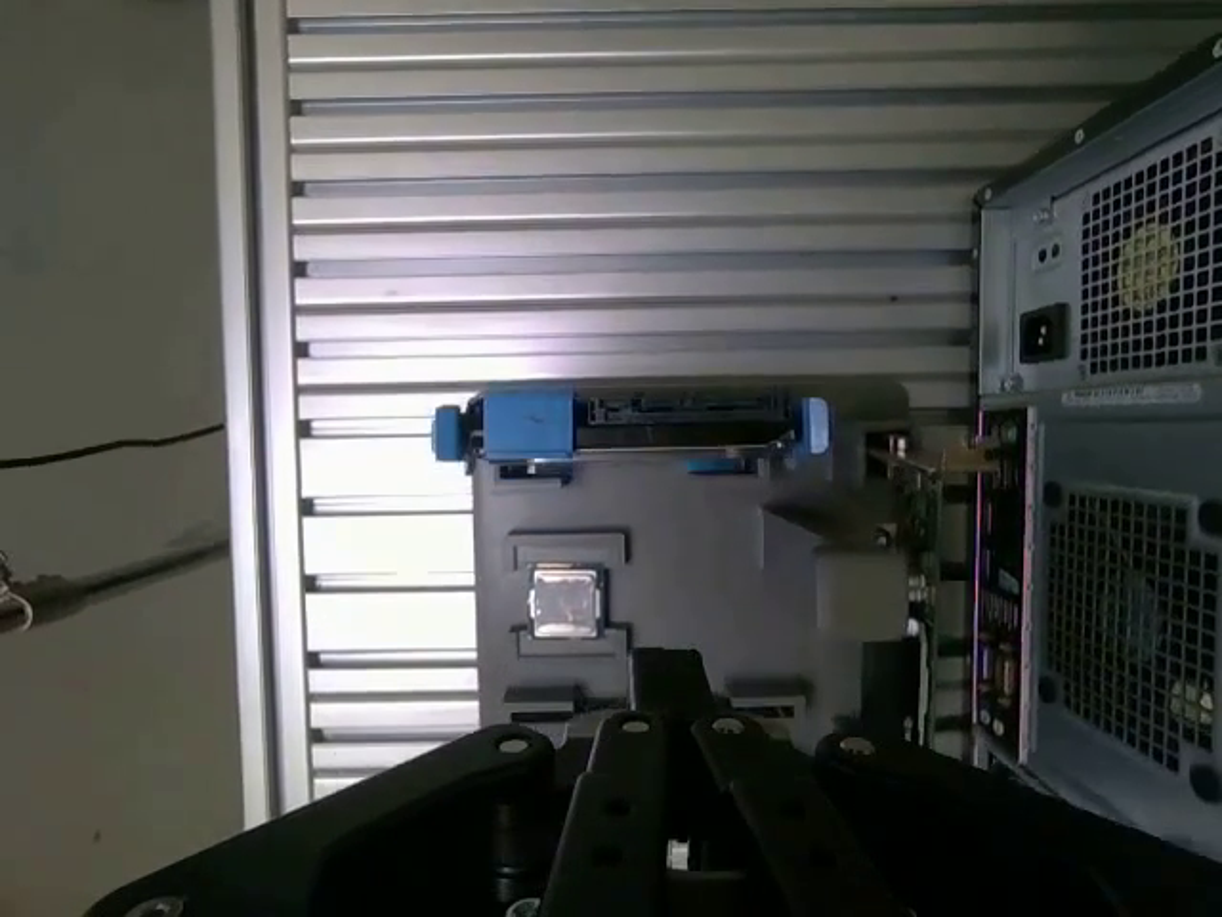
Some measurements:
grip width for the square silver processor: 3.5 centimeters.
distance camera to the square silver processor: 36.3 centimeters.
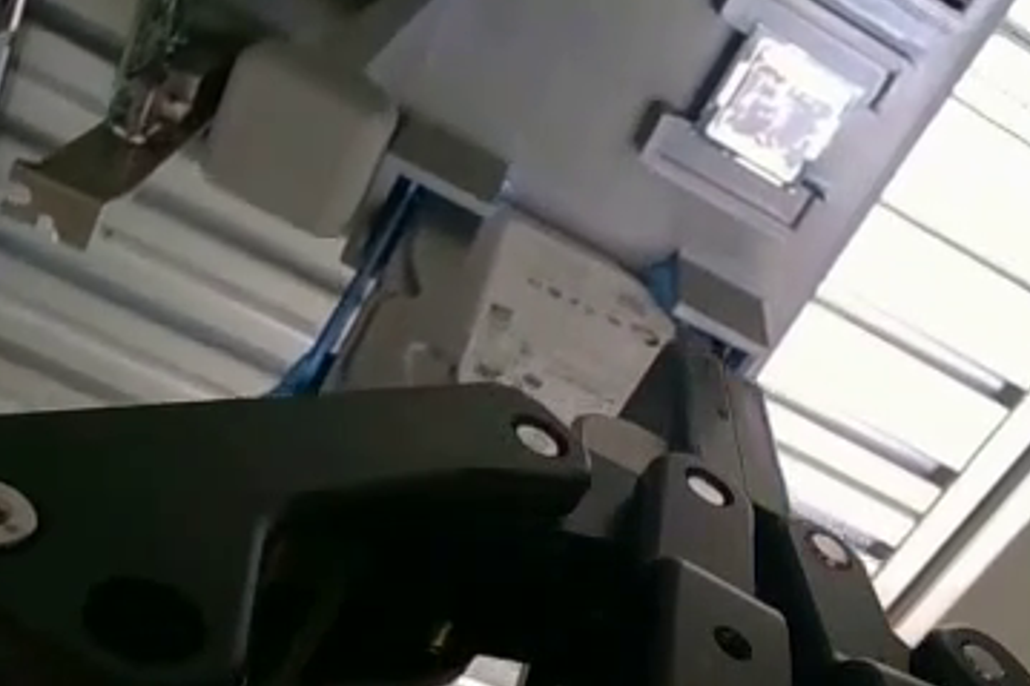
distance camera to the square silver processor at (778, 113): 33.1 centimeters.
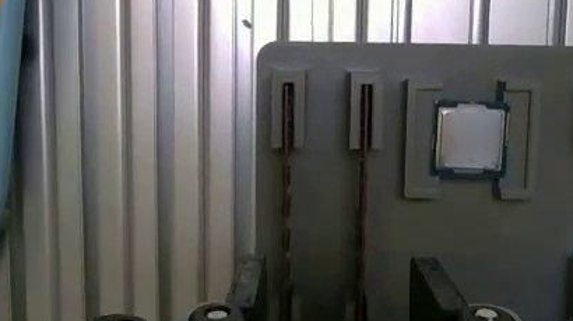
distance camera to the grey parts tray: 27.2 centimeters.
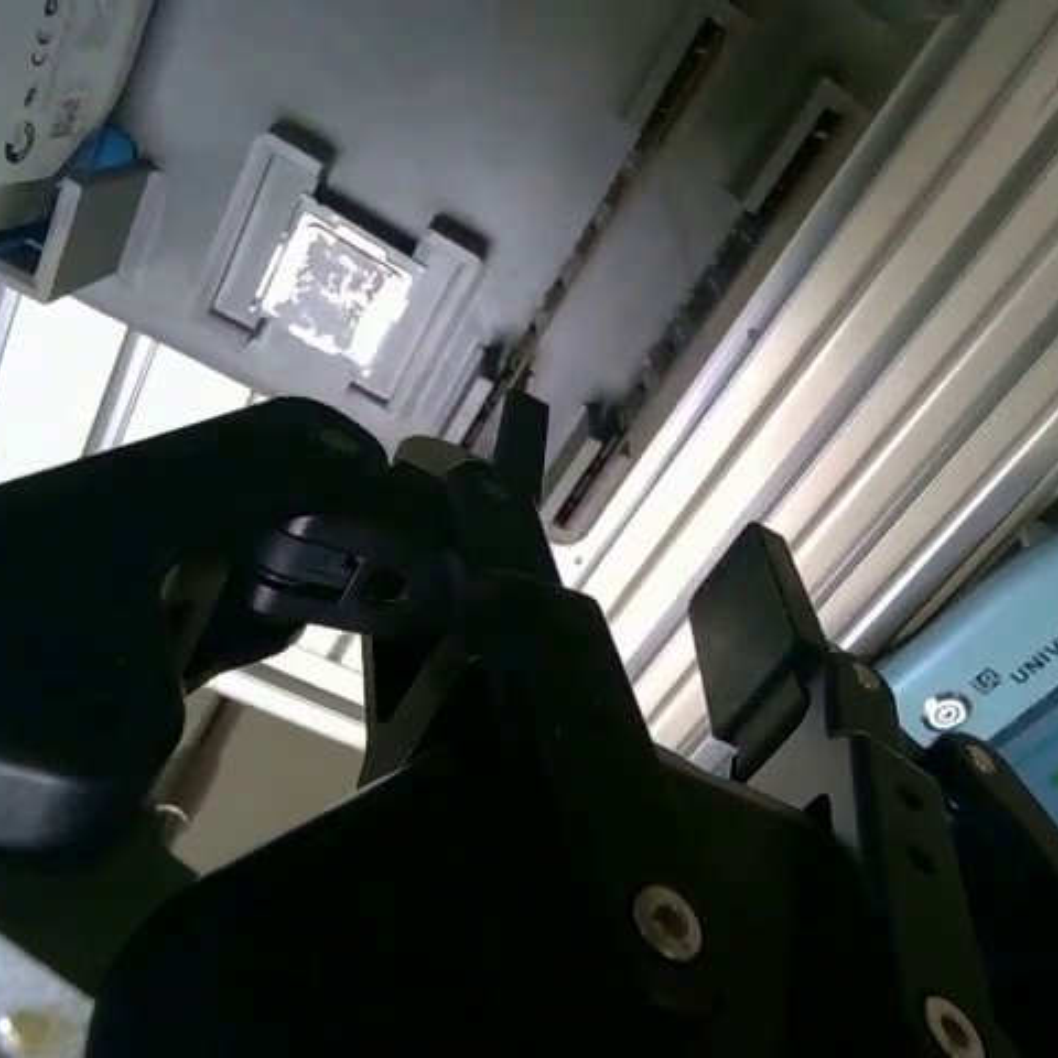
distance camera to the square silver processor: 23.9 centimeters.
